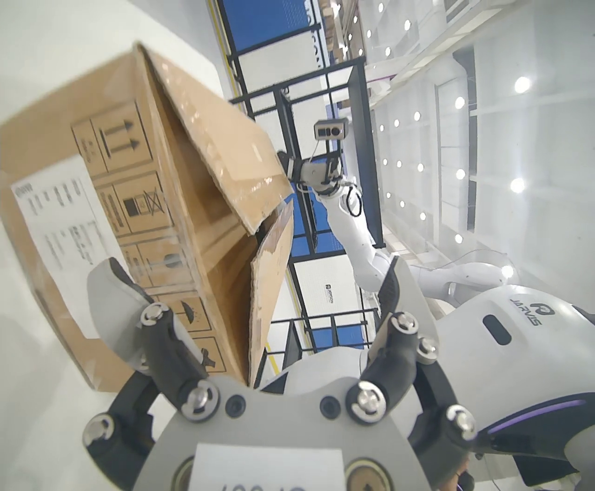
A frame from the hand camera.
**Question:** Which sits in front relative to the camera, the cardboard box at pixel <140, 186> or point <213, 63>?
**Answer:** the cardboard box at pixel <140, 186>

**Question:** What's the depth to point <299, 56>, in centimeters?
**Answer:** 250.4 cm

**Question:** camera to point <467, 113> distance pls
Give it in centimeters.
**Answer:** 477.1 cm

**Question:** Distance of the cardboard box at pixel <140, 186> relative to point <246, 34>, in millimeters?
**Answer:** 3400 mm

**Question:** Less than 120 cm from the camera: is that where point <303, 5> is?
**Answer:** no

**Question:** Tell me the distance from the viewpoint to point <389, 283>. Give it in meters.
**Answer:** 0.106 m

